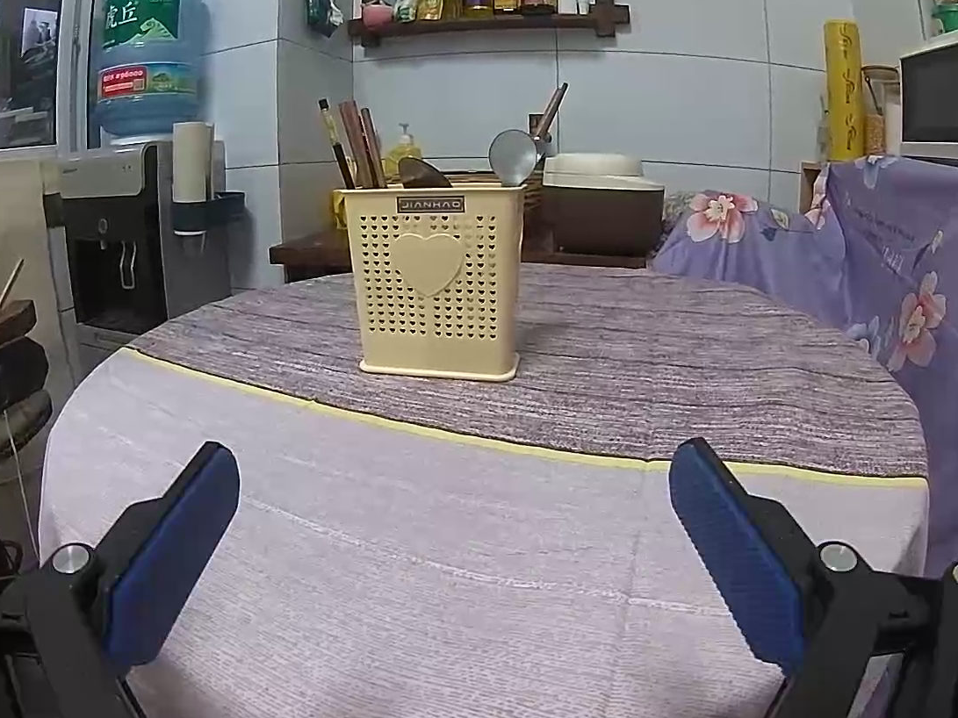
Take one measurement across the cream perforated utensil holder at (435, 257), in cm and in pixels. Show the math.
Actual size ≈ 13.2 cm
Opposite edges: (355, 282), (518, 282)
Size in pixels = 518 − 355 = 163 px
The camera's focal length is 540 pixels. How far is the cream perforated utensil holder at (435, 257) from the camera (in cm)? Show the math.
Depth = focal length × actual size / size in pixels = 540 × 13.2 / 163 = 43.7 cm
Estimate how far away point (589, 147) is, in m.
1.373
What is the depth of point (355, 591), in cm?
20.6
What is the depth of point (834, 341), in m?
0.452
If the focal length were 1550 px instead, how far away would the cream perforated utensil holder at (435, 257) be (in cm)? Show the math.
Depth = focal length × actual size / size in pixels = 1550 × 13.2 / 163 = 125.5 cm
